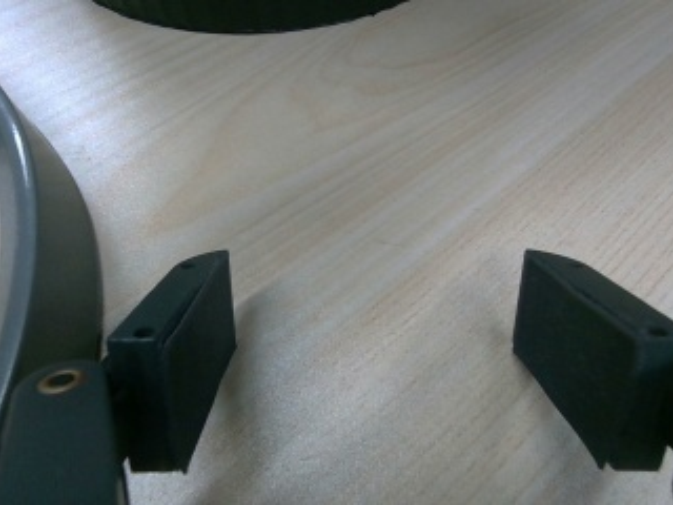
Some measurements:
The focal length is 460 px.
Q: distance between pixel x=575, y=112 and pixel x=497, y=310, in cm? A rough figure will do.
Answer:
8 cm
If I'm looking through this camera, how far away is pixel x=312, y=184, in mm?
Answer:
131 mm
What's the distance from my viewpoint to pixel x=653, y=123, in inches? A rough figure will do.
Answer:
6 in
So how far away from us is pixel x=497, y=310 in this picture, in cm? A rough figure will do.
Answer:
11 cm
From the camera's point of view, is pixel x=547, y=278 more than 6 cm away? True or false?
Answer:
true
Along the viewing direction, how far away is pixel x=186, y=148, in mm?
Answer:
138 mm
